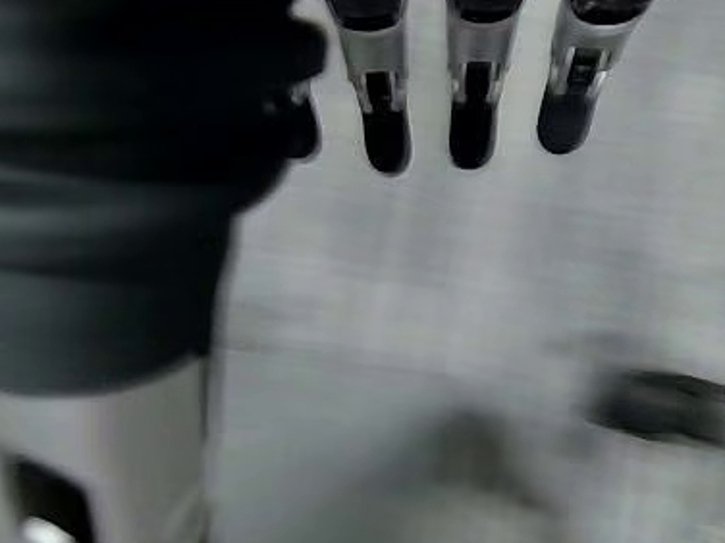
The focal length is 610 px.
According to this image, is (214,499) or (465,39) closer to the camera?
(465,39)

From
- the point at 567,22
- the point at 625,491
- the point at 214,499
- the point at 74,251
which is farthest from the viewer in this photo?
the point at 625,491

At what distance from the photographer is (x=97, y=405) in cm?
7.1

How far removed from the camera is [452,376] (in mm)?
651

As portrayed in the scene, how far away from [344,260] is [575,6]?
60.5 cm

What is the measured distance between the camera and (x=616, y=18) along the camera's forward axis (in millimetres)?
115

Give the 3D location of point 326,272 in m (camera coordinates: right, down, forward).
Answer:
(-0.041, 0.001, 0.721)

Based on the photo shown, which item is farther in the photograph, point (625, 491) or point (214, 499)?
point (625, 491)

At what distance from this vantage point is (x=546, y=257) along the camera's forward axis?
62.7cm

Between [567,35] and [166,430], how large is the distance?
108 millimetres

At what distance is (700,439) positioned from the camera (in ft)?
1.700

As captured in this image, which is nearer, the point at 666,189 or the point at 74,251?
the point at 74,251

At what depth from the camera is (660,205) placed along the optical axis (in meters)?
0.592

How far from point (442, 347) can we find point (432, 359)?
0.056 feet

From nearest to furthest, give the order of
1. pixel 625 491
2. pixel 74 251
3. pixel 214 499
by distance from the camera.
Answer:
pixel 74 251, pixel 214 499, pixel 625 491

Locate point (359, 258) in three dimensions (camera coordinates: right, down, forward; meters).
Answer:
(-0.003, -0.015, 0.707)

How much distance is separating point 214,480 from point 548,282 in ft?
1.553

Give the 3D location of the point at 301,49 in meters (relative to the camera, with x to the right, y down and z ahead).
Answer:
(-0.006, -0.023, 0.065)

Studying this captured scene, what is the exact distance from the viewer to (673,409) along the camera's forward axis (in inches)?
21.11

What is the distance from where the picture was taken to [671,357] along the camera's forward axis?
0.575m

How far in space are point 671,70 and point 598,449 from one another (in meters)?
0.386

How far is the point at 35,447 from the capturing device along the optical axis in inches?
2.90

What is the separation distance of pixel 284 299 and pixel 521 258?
0.287 meters
